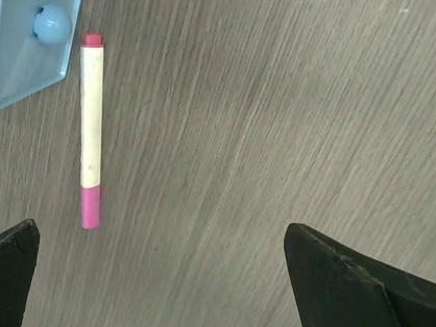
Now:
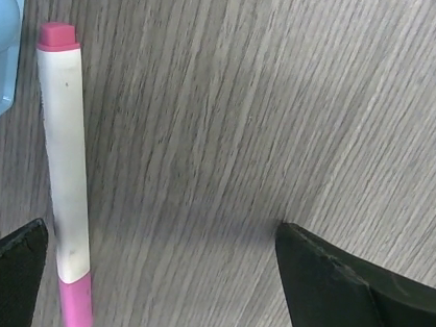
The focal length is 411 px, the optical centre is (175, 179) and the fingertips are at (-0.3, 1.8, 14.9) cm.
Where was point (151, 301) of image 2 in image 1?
[137, 211]
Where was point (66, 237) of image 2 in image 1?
[87, 154]
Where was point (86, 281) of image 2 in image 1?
[97, 191]
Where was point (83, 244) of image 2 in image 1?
[97, 163]
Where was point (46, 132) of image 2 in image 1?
[81, 93]
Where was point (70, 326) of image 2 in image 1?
[84, 219]
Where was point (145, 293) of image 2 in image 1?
[133, 204]
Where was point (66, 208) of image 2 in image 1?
[89, 134]
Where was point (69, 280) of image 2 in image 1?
[86, 185]
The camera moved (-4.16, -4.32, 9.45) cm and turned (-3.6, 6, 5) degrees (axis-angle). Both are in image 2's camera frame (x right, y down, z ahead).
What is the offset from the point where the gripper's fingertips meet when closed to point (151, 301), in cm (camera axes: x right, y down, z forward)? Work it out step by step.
In image 1: (137, 211)
Lens distortion: small
With the camera's turn undone = (137, 211) rotated by (3.6, -6, -5) degrees = (95, 191)
Parallax in y = 191 - 301 = -110 px
Pixels from centre = 191 - 179 = 12 px
Depth = (focal length · move down - pixels from centre · move ahead) / parallax = (411 · (-4.32) - 12 · 9.45) / (-110) = (-1775.52 - 113.4) / (-110) = -1888.92 / (-110) = 17.2 cm
Right of the camera = (x - centre x) · depth / focal length = (151 - 175) · 17.2 / 411 = -1.0 cm
Down from the camera = (y - centre y) · depth / focal length = (301 - 179) · 17.2 / 411 = 5.1 cm
From the fingertips = (right, down, depth) - fingertips = (-1.0, 5.1, 17.2) - (-0.3, 1.8, 14.9) = (-0.7, 3.3, 2.3) cm
Would the fingertips close on that exact spot? no
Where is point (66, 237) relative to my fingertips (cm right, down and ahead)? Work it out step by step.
In image 1: (87, 154)
Lens distortion: small
With the camera's turn undone = (87, 154) rotated by (3.6, -6, -5) degrees = (37, 137)
Parallax in y = 137 - 237 = -100 px
Pixels from centre = 137 - 179 = -42 px
Depth = (focal length · move down - pixels from centre · move ahead) / parallax = (411 · (-4.32) - (-42) · 9.45) / (-100) = (-1775.52 - (-396.9)) / (-100) = -1378.62 / (-100) = 13.8 cm
Right of the camera = (x - centre x) · depth / focal length = (66 - 175) · 13.8 / 411 = -3.7 cm
Down from the camera = (y - centre y) · depth / focal length = (237 - 179) · 13.8 / 411 = 1.9 cm
From the fingertips = (right, down, depth) - fingertips = (-3.7, 1.9, 13.8) - (-0.3, 1.8, 14.9) = (-3.4, 0.1, -1.1) cm
Would the fingertips close on that exact spot? maybe
